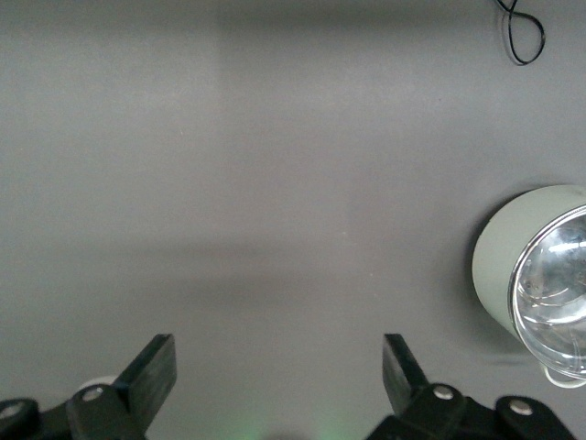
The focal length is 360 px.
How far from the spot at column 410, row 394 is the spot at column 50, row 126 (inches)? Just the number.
26.3
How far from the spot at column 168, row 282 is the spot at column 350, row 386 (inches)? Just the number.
14.9
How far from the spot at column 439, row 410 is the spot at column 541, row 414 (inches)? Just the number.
1.0
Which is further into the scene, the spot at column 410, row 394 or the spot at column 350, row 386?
spot at column 350, row 386
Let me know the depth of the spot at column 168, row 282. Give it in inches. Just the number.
24.5
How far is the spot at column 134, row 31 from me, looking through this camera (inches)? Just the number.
21.1
